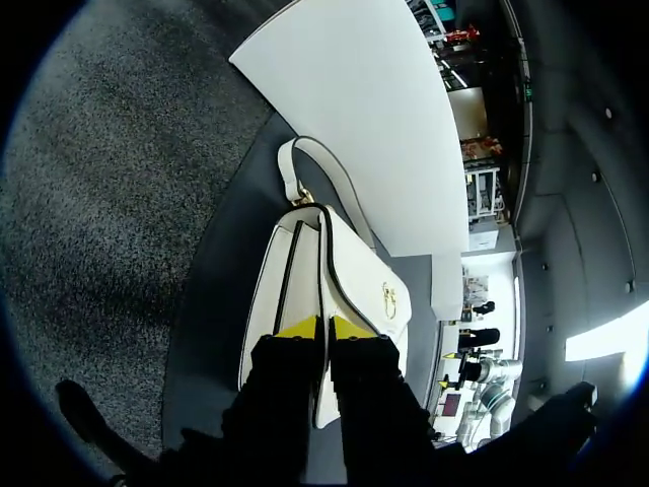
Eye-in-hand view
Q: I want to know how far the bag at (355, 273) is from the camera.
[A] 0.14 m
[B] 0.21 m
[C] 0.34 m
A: A
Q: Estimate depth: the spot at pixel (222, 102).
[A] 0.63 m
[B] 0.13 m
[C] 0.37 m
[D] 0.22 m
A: B
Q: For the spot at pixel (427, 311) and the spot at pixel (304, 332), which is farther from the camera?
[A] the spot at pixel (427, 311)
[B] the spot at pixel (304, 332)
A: A
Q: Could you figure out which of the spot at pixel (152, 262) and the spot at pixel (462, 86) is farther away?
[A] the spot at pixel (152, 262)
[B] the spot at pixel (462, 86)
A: B
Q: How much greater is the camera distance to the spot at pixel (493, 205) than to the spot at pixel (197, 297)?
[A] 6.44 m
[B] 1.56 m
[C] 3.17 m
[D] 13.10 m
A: C
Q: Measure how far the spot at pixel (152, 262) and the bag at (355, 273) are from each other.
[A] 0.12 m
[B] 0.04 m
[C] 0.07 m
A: A
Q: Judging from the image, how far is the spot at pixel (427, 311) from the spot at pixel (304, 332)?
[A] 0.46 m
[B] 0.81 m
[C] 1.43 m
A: B
